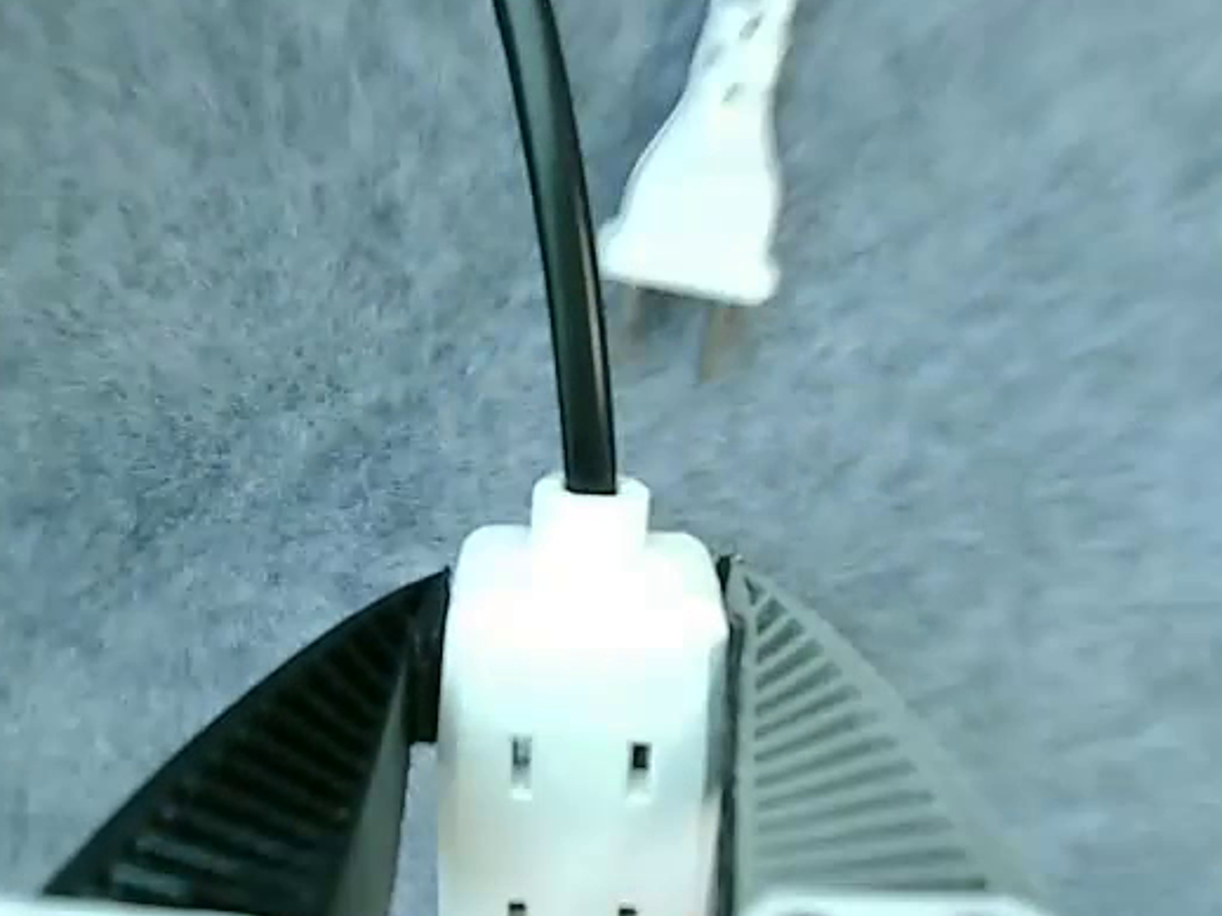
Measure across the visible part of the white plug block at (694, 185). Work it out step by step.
Real size ≈ 3.4 cm
Endpoints: (687, 294), (707, 14)
Apparent size = sqrt((707 - 687)^2 + (294 - 14)^2) = 281 px
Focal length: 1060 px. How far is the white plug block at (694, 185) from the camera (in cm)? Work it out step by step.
Depth = focal length * real size / apparent size = 1060 * 3.4 / 281 = 12.8 cm
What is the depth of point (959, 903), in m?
0.078
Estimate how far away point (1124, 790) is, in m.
0.188
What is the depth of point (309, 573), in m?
0.176
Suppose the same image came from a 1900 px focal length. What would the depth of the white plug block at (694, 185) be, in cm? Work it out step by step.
Depth = focal length * real size / apparent size = 1900 * 3.4 / 281 = 23.0 cm
